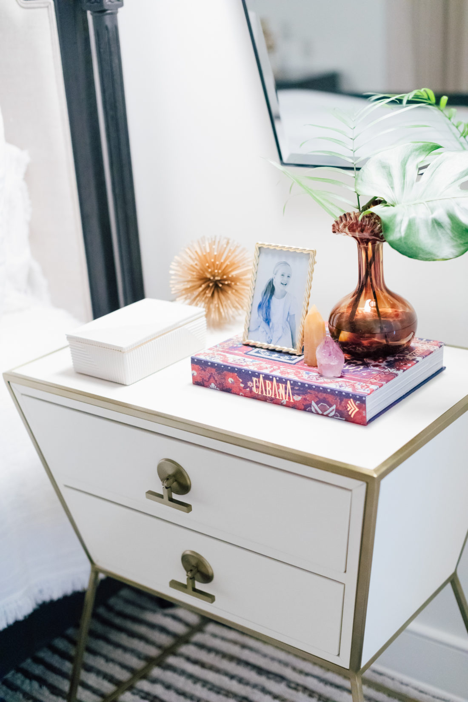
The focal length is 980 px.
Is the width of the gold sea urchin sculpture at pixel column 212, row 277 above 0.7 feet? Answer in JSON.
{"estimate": false}
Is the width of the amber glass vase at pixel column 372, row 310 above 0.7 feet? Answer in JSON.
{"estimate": false}
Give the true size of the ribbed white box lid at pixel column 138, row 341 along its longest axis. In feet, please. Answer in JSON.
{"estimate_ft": 0.7}
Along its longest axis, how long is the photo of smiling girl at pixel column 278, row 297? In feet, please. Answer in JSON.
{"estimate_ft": 0.5}
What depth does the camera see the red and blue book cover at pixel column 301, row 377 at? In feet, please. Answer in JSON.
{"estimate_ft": 4.7}
